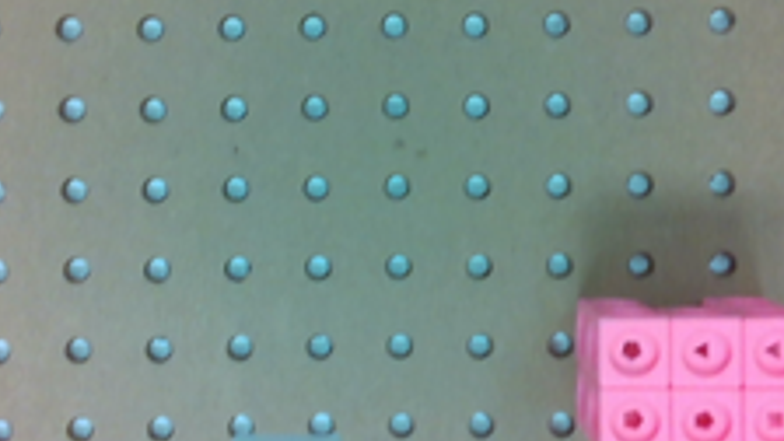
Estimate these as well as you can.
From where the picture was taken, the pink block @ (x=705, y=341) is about 29.8 centimetres away.
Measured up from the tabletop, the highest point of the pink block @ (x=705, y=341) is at 4.0 centimetres.
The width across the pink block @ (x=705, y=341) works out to 1.8 centimetres.
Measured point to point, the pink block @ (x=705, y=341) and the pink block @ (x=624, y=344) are 2.2 centimetres apart.
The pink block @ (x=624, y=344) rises 4.0 centimetres from the tabletop.
